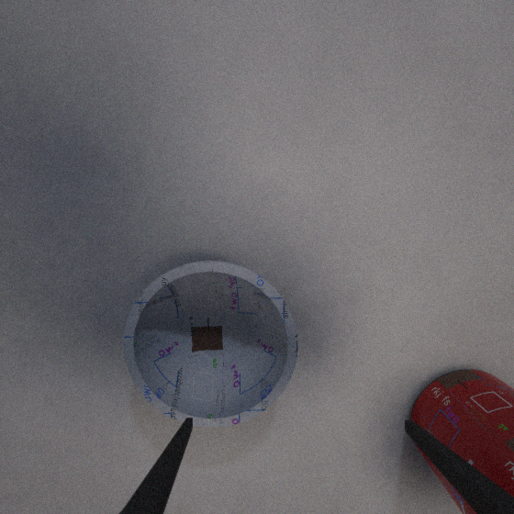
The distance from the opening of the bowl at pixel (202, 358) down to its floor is 3.2 centimetres.
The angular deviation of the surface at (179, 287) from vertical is 33 degrees.
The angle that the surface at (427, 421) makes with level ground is 90 degrees.
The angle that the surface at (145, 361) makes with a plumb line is 14 degrees.
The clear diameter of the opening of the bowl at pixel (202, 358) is 7.5 centimetres.
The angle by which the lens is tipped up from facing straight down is 8 degrees.
